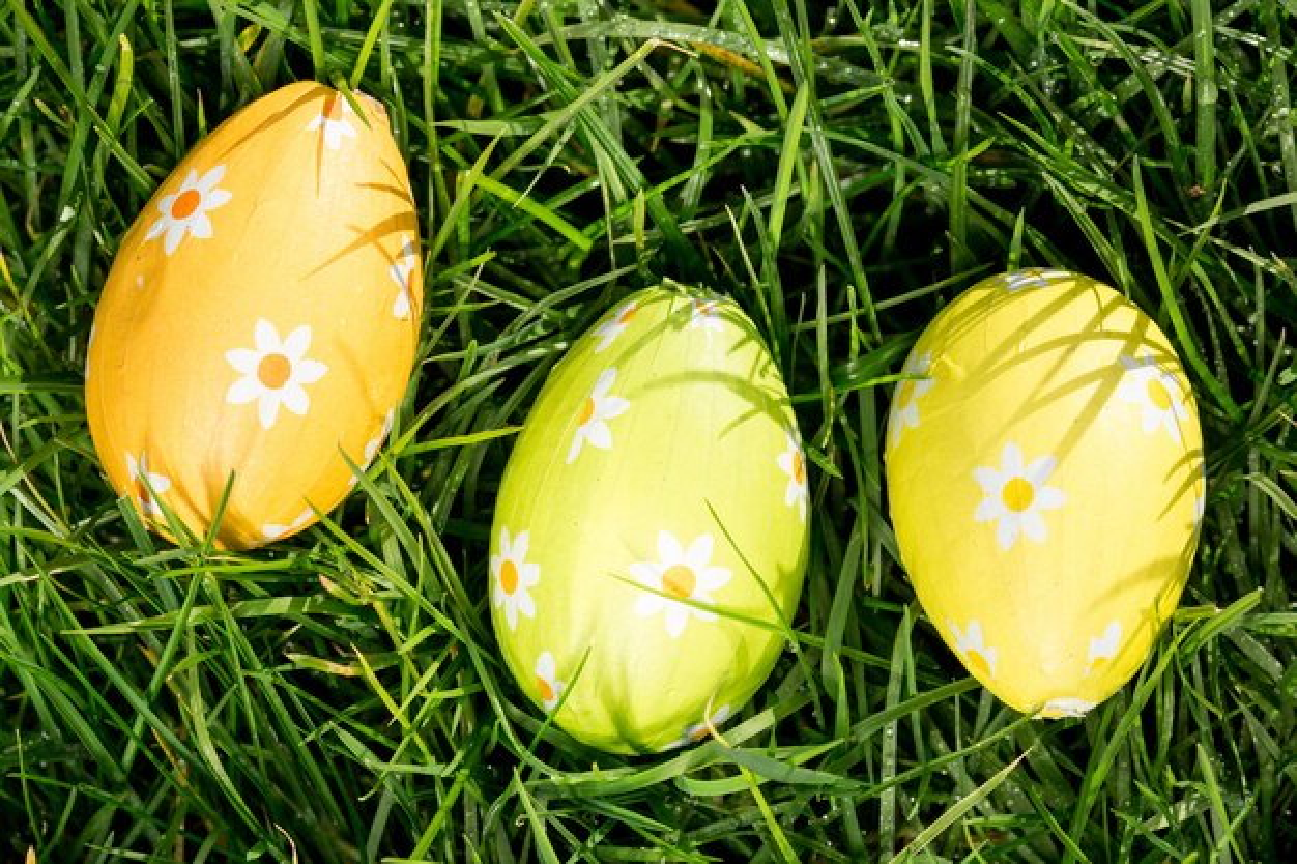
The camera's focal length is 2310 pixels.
How wide is the easter egg at (260,320), so I know how far to open the claw?
[A] 73mm
[B] 40mm
=> B
Quick check: width of the green easter egg at (651,527)?
[A] 145mm
[B] 75mm
[C] 39mm
[D] 280mm
=> C
Can you estimate how far the green easter egg at (651,527) is from the easter egg at (260,320)?
[A] 55mm
[B] 119mm
=> A
Quick one: depth of the green easter egg at (651,527)?
[A] 1807mm
[B] 976mm
[C] 528mm
[D] 285mm
=> D
Please estimate the real-world length of the green easter egg at (651,527), taking its longest visible dimension.
[A] 94mm
[B] 58mm
=> B
